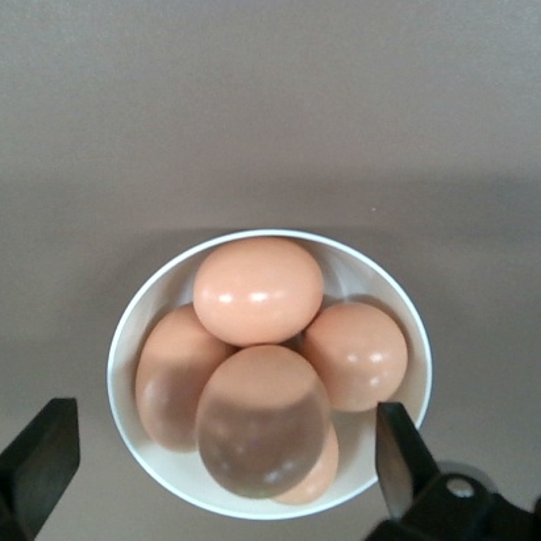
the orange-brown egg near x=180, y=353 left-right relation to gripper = Left
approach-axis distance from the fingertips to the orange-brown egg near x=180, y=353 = 0.039 m
